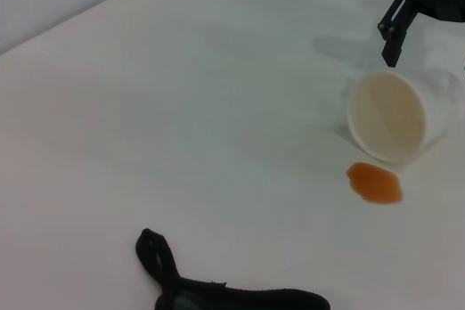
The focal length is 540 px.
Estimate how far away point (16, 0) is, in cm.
50.1
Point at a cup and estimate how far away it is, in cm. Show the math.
Pixel: (397, 116)
Endpoints: (403, 71), (406, 164)
Span in the image = √((406 - 403)² + (164 - 71)²) = 93 px
Actual span ≈ 7.2 cm
Depth = focal length · actual span / span in the image = 540 · 7.2 / 93 = 41.8 cm
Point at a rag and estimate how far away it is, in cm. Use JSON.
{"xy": [233, 306], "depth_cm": 28.1}
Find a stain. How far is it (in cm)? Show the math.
Pixel: (375, 183)
Endpoints: (346, 175), (402, 194)
Span in the image = √((402 - 346)² + (194 - 175)²) = 59 px
Actual span ≈ 4.2 cm
Depth = focal length · actual span / span in the image = 540 · 4.2 / 59 = 38.4 cm
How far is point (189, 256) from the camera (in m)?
0.32
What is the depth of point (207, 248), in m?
0.33
